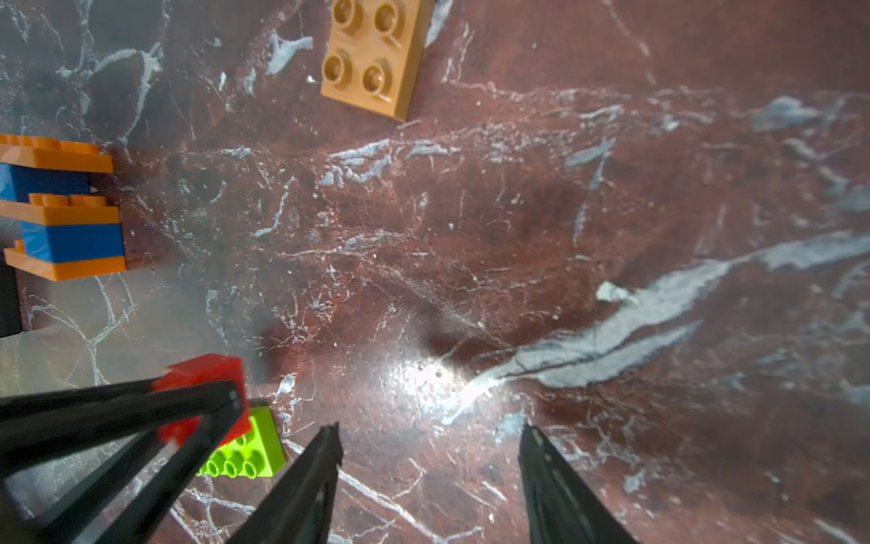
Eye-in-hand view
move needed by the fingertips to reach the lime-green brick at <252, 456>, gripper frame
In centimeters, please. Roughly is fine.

Left by 9 cm / down by 7 cm / forward by 4 cm

